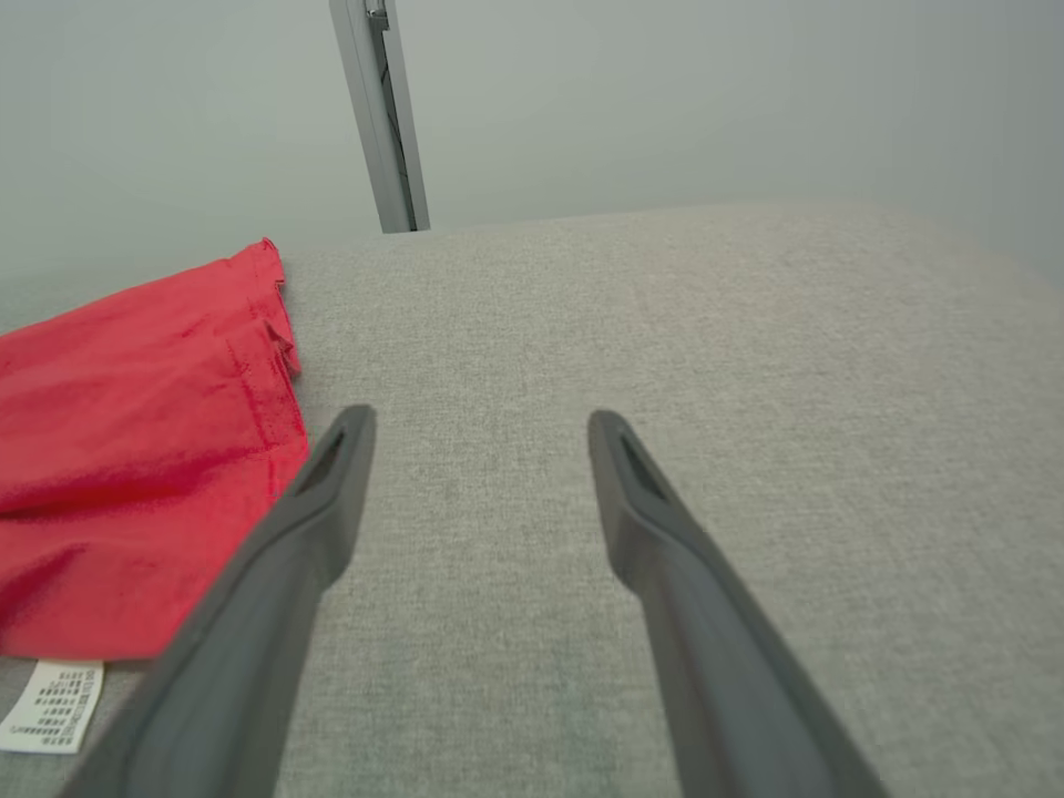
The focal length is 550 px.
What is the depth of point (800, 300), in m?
0.265
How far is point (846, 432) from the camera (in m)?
0.196
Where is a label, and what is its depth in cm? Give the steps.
Pixel: (43, 724)
Endpoints: (43, 753), (47, 661)
Span in pixels = √((47 - 43)² + (753 - 661)²) = 92 px
True span ≈ 2.6 cm
Distance = focal length · true span / span in pixels = 550 · 2.6 / 92 = 15.5 cm
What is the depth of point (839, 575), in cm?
15.6
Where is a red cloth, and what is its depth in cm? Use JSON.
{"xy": [24, 502], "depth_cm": 17.5}
